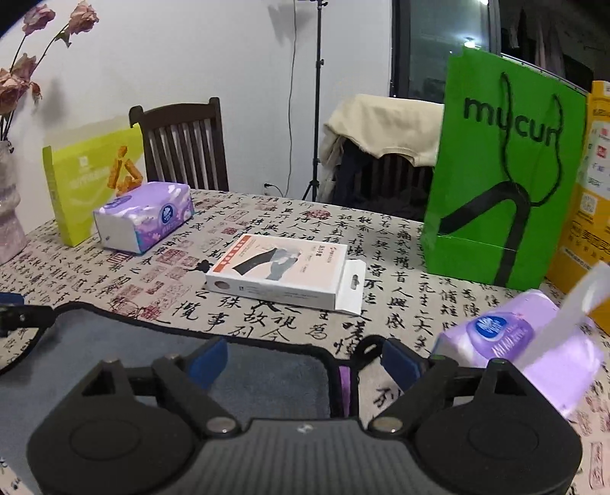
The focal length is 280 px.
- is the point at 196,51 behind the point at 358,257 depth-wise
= Yes.
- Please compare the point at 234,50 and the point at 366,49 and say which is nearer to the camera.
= point at 234,50
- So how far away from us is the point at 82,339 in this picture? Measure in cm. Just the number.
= 19.3
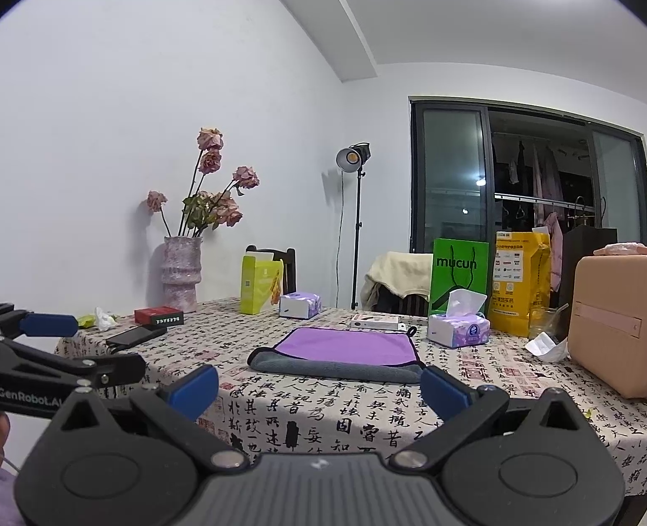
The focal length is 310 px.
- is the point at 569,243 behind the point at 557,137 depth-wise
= No.
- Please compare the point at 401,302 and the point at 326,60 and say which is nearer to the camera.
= point at 401,302
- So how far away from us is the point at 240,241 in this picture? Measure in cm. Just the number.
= 137.8
